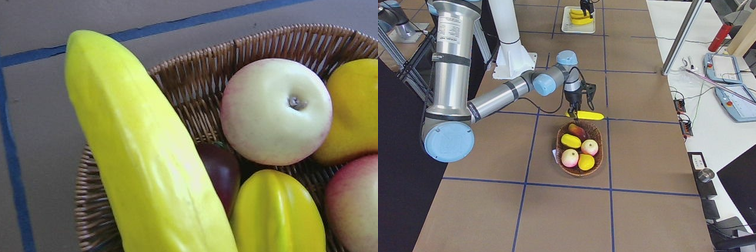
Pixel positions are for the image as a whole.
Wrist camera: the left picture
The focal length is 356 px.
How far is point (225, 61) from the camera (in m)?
0.297
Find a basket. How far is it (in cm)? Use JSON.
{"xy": [202, 65], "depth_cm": 29.3}
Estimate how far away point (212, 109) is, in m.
0.312
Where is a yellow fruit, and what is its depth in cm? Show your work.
Position in the image: (363, 112)
Edges: (358, 59), (358, 156)
Span in pixels = 156 - 59 = 97 px
Physical span ≈ 7.7 cm
Distance from the camera = focal length * physical span / span in pixels = 356 * 7.7 / 97 = 28.3 cm
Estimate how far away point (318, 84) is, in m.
0.256
